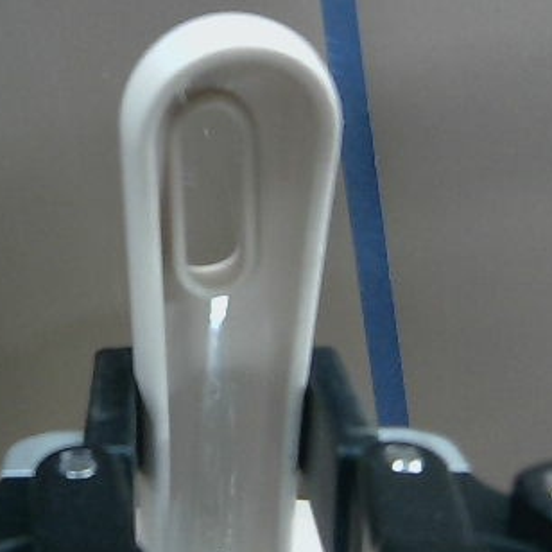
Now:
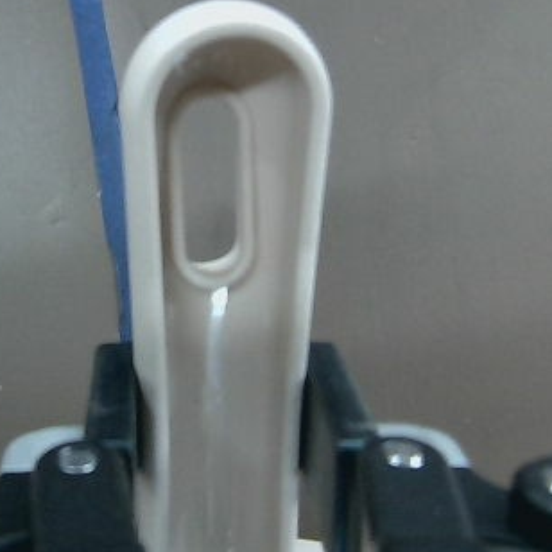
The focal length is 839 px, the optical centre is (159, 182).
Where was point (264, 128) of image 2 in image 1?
moved
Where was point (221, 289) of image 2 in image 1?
moved
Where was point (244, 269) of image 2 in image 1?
moved
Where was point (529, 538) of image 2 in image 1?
on the gripper
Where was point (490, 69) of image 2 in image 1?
out of view
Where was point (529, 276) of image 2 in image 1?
[15, 357]
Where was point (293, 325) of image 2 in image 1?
moved
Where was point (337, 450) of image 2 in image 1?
on the gripper
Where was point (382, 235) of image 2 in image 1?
out of view
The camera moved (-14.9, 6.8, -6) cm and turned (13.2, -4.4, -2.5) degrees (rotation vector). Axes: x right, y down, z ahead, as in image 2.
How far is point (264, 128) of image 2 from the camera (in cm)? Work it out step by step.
Same point in image 1: it moved, so can't triangulate
Estimated depth ~ 14.3 cm
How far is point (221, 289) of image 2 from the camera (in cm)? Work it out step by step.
Same point in image 1: it moved, so can't triangulate
Estimated depth ~ 15.3 cm
